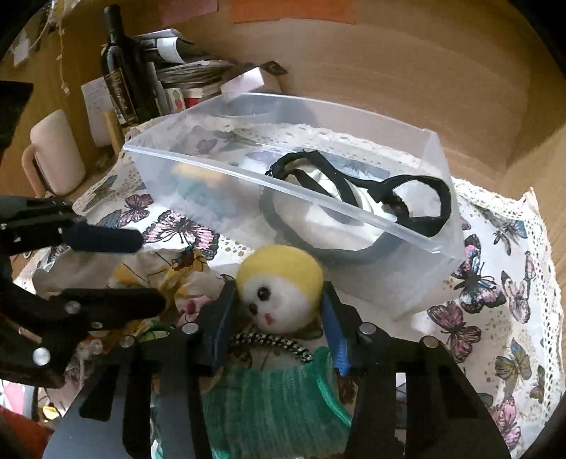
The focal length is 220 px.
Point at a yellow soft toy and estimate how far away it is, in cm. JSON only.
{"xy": [279, 279], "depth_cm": 9.8}
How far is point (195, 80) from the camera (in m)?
0.238
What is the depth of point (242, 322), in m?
0.113
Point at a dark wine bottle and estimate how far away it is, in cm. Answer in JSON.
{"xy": [130, 87], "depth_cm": 20.2}
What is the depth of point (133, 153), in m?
0.147
